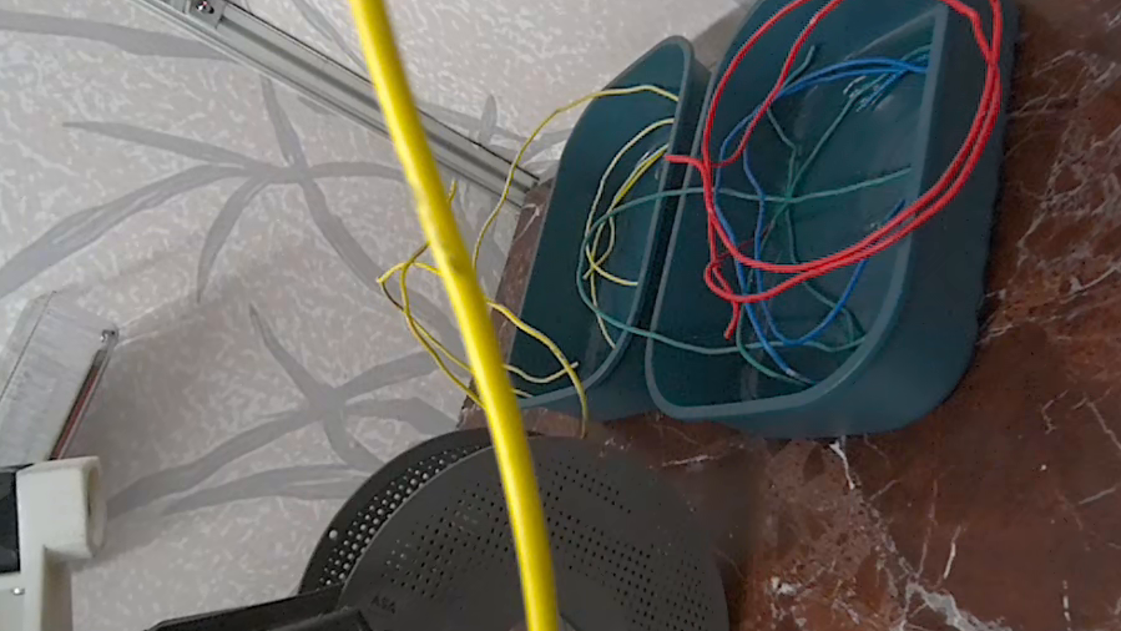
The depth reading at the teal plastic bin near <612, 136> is 26.1 in.
